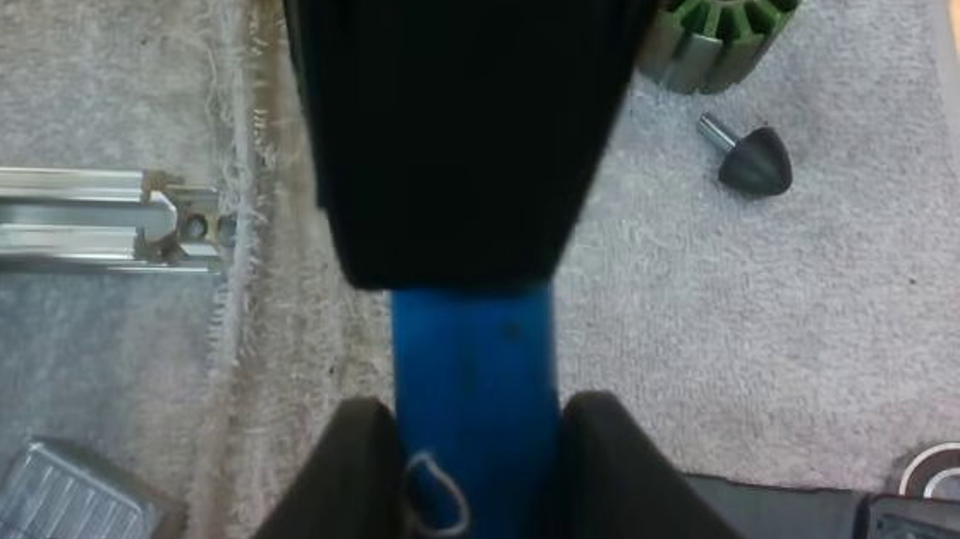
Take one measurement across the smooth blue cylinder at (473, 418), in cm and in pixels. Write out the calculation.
Actual span ~ 1.5 cm
Endpoints: (397, 422), (558, 415)
Apparent span = sqrt((558 - 397)**2 + (422 - 415)**2) = 161 px
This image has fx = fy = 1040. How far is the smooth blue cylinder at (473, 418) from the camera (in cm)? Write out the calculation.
Depth = focal length * actual span / apparent span = 1040 * 1.5 / 161 = 9.7 cm
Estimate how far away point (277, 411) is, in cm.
28.2
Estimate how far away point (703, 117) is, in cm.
29.9
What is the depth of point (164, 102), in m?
0.308
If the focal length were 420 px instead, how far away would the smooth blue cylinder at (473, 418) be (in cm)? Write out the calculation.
Depth = focal length * actual span / apparent span = 420 * 1.5 / 161 = 3.9 cm
